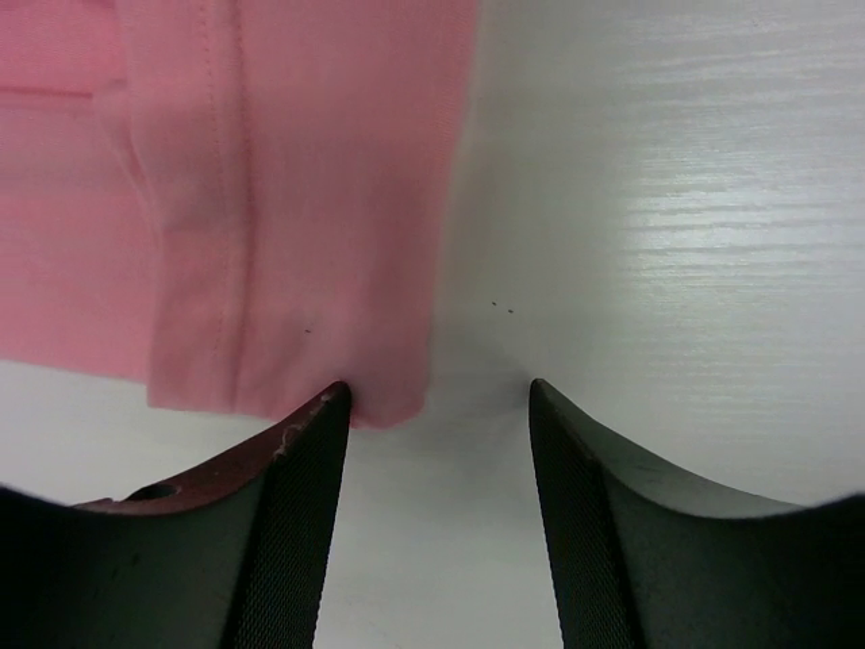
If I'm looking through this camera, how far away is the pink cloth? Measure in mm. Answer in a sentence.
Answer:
In camera coordinates, the pink cloth has a depth of 140 mm.
